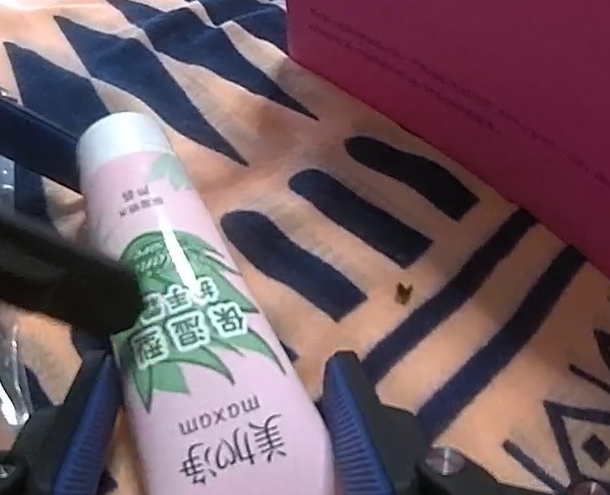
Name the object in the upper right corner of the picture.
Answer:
A magenta box
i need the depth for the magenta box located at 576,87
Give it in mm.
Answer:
130
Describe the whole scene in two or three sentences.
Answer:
A pink maxam tube with a white cap and green leaf designs lies on an orange cloth with dark blue geometric patterns, between the blue-and-black jaws of a gripper. A magenta box sits in the upper right, and a blurry dark object reaches in from the left, partly covering the tube.
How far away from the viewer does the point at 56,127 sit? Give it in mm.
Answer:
159
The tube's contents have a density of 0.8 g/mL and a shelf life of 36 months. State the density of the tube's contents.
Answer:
The density of the tube's contents is 0.8 g/mL.
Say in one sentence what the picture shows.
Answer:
The picture shows a pink tube lying between gripper jaws on a patterned orange and dark blue cloth, with a magenta box nearby.
